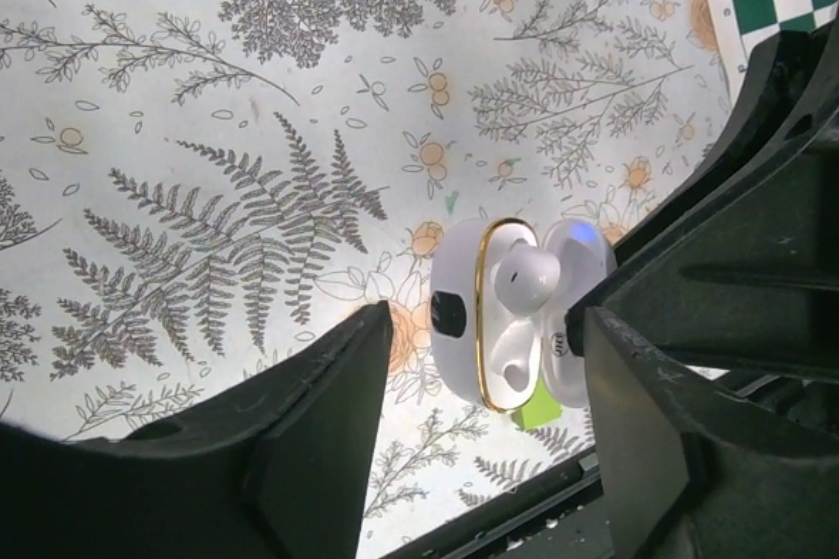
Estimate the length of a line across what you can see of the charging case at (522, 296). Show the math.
Real span ≈ 5.1 cm
Edges: (519, 408), (524, 223)
Apparent span = sqrt((524 - 519)^2 + (408 - 223)^2) = 185 px
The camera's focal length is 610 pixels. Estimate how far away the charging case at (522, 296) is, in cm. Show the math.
Depth = focal length * real span / apparent span = 610 * 5.1 / 185 = 16.8 cm
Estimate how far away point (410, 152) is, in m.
0.310
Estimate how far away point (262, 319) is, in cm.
28.6
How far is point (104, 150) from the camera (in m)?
0.253
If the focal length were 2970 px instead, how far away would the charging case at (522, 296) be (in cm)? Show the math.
Depth = focal length * real span / apparent span = 2970 * 5.1 / 185 = 81.9 cm
